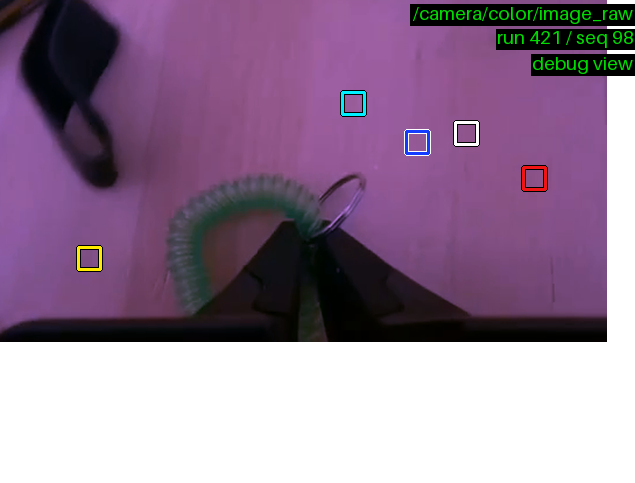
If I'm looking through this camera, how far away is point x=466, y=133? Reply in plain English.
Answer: Point x=466, y=133 sits 0.119m from the camera.
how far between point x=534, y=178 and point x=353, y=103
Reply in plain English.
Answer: The direct distance between point x=534, y=178 and point x=353, y=103 works out to 0.058m.
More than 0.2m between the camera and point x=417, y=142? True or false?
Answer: false
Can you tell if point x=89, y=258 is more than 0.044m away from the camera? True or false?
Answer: true
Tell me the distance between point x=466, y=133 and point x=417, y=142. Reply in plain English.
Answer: Straight-line distance, point x=466, y=133 to point x=417, y=142: 0.015m.
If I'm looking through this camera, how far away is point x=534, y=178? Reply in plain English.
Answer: In camera coordinates, point x=534, y=178 has a depth of 0.117m.
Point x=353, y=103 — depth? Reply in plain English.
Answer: Along the camera's viewing axis, point x=353, y=103 is 0.118m out.
